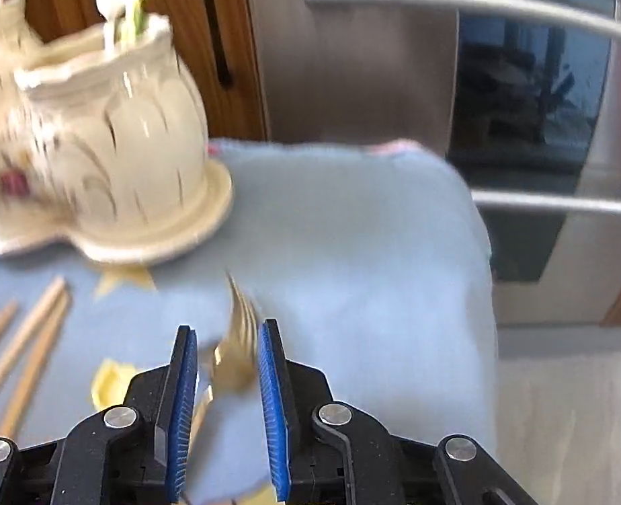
(1) Range to the surface at (35, 452) (cm)? Round it.
Solution: 6 cm
(2) Let me know the depth of the surface at (64, 77). Give it in cm. Round it.
Solution: 13 cm
(3) How far off is the surface at (427, 216) from whoever took this picture (cm)? Round it.
Solution: 23 cm
(4) Which one is more distant from the lens: the surface at (37, 118) or the surface at (40, 213)?
Solution: the surface at (40, 213)
(5) What distance is the surface at (47, 76) from the camera at (cm)? Round it.
Solution: 13 cm
(6) Not the pixel distance, the real one: how far is the surface at (427, 216) from the surface at (37, 118) (cm)? Round it.
Solution: 21 cm
(7) depth of the surface at (59, 44)
Give it in cm. Round it.
Solution: 17 cm
